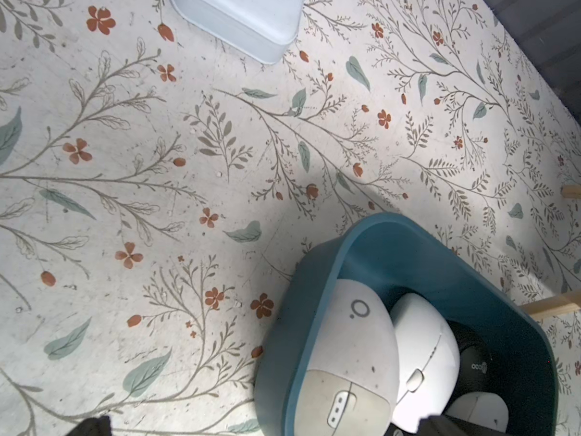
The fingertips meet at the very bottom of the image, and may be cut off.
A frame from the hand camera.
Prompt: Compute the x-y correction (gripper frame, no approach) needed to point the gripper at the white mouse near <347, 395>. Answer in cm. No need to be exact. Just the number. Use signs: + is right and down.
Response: [5, 5]

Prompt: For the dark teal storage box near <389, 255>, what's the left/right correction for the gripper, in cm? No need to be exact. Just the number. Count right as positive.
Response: 10

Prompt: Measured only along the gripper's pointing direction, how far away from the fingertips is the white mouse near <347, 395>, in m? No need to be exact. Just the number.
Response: 0.06

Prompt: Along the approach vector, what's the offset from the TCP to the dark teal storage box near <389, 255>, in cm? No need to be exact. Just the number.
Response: 15

